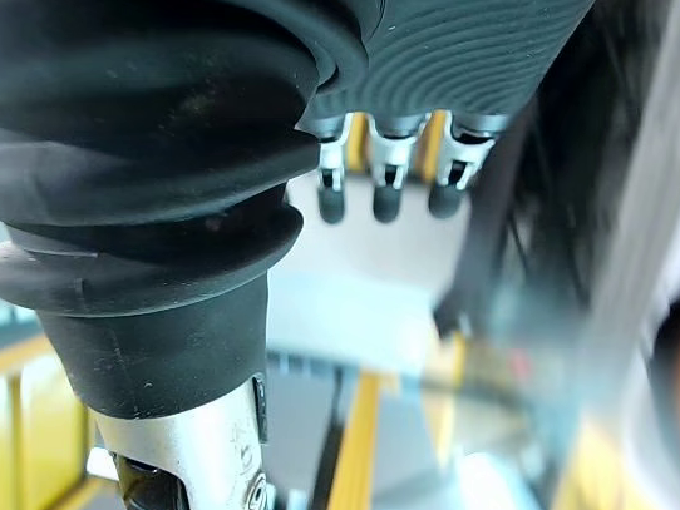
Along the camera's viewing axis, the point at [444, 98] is 9 centimetres out.
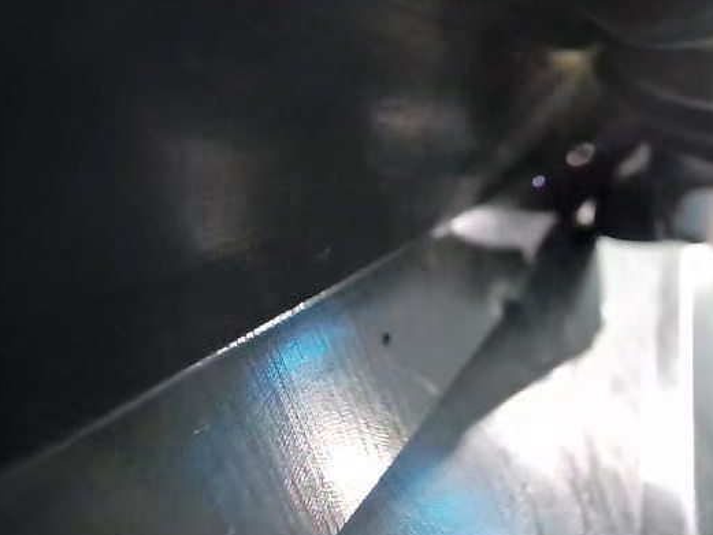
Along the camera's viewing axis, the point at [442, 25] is 6 centimetres out.
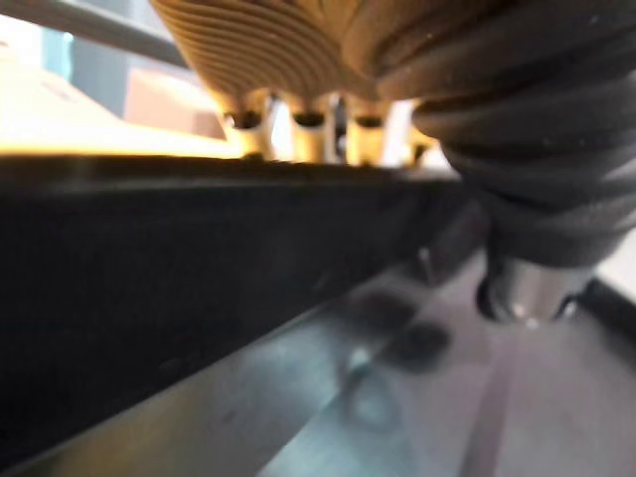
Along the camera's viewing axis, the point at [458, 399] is 8 centimetres out.
